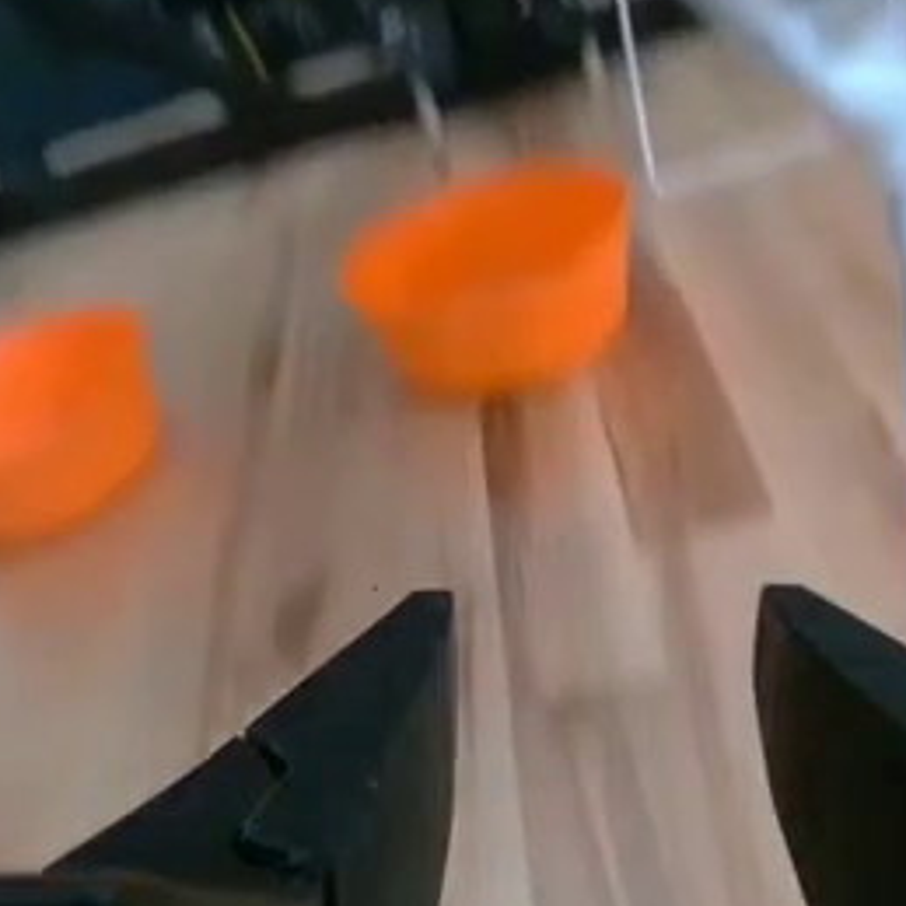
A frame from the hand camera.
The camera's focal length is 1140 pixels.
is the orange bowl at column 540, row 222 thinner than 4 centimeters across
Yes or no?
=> no
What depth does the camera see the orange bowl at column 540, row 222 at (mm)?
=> 490 millimeters.
